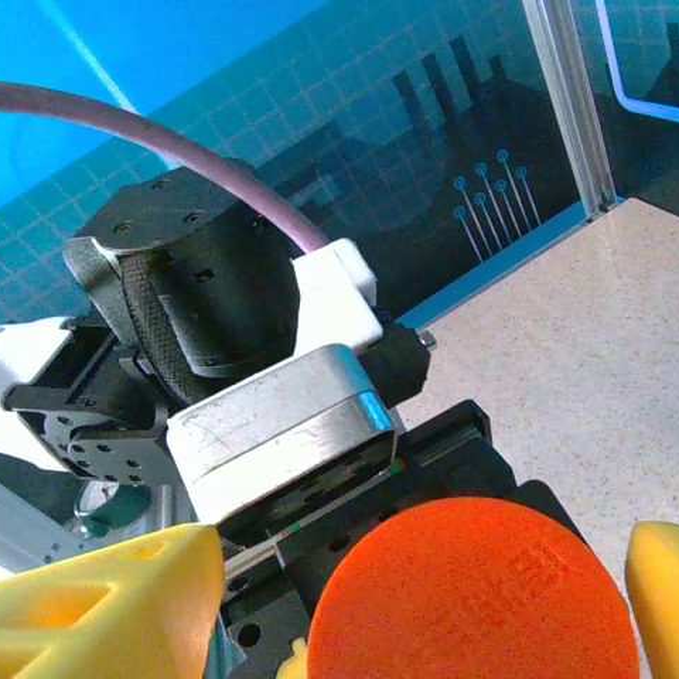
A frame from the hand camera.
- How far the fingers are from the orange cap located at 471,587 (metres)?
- 0.011 metres
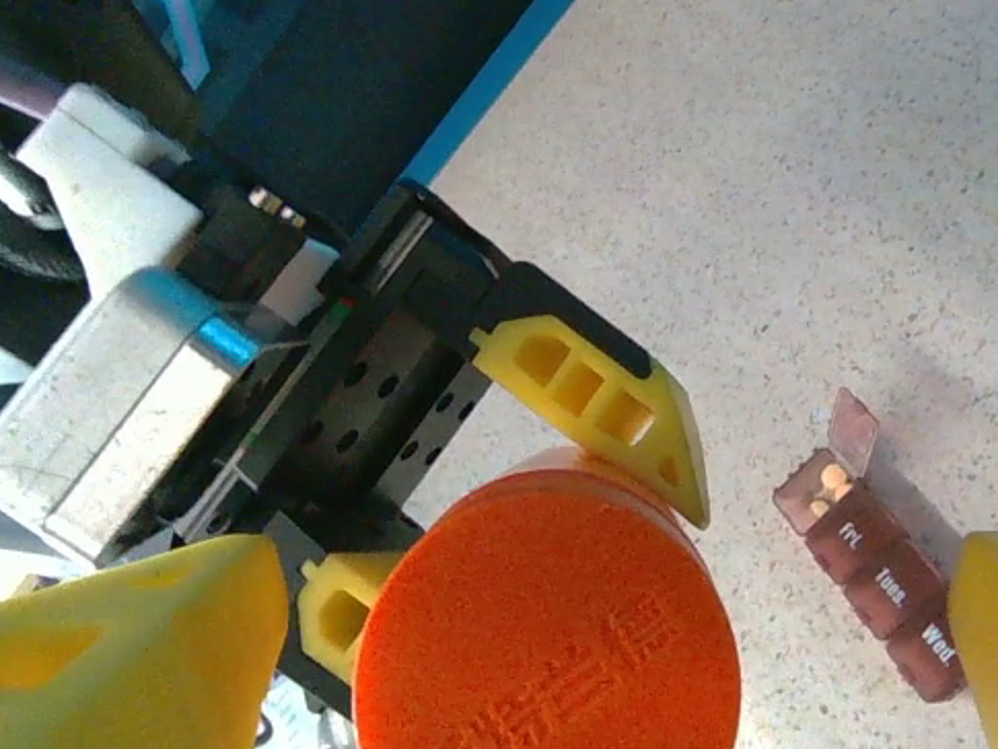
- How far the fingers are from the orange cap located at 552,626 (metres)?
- 0.016 metres
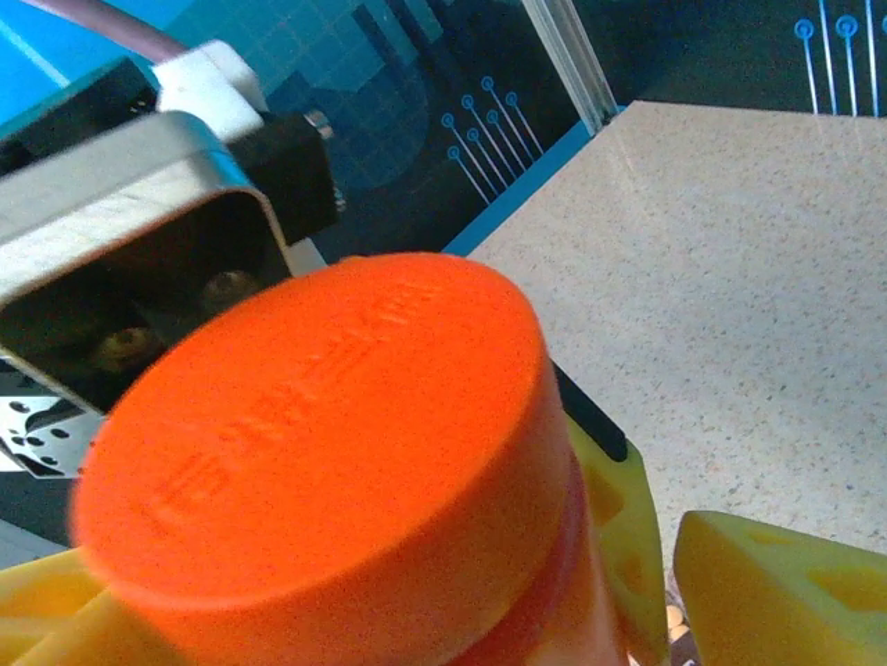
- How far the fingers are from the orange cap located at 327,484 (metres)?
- 0.055 metres
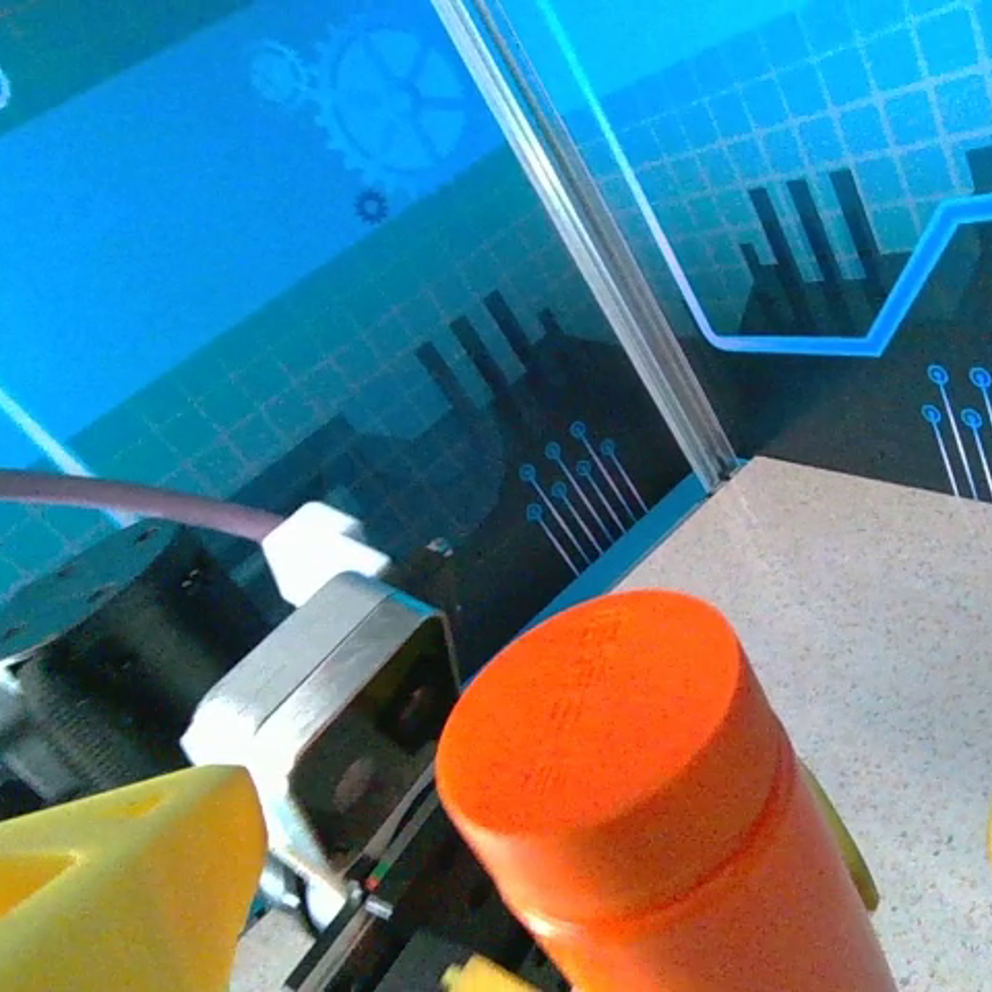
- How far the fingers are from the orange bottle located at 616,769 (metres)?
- 0.009 metres
